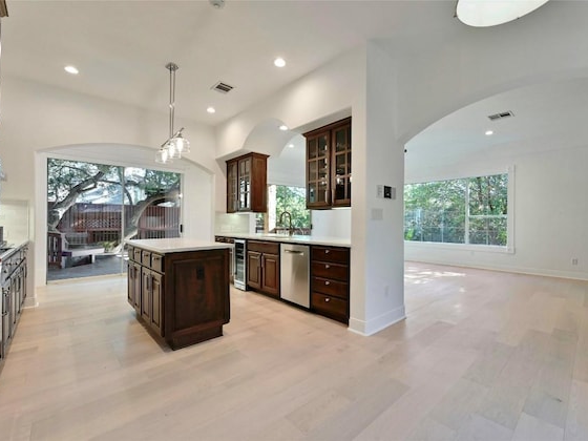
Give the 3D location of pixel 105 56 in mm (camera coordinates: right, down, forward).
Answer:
(-2127, -1861, 3392)

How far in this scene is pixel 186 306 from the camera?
2662mm

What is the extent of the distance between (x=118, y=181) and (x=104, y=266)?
1.75 m

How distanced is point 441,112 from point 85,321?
4525mm

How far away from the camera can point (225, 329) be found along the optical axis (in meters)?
3.08

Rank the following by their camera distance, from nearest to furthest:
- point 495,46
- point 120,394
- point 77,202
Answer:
point 120,394 < point 495,46 < point 77,202

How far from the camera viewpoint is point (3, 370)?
2.28m

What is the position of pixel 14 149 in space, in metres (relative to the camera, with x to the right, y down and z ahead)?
(-3.60, -0.91, 3.92)

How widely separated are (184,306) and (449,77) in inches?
135

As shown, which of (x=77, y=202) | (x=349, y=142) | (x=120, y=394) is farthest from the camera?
(x=77, y=202)

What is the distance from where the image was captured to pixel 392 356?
94.5 inches

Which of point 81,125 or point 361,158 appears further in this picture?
point 81,125

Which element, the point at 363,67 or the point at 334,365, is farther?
the point at 363,67

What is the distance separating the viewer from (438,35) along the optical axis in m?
2.81

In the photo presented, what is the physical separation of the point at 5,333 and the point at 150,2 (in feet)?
9.89

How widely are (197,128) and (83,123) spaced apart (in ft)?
5.63

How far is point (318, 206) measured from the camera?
12.7ft

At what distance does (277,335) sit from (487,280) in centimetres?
446

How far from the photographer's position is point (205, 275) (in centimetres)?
277

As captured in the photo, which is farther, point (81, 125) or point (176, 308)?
point (81, 125)

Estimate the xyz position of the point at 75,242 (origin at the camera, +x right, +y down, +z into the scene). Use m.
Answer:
(-4.18, 0.42, 5.77)

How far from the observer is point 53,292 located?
4.73m

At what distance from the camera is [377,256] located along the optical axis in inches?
119
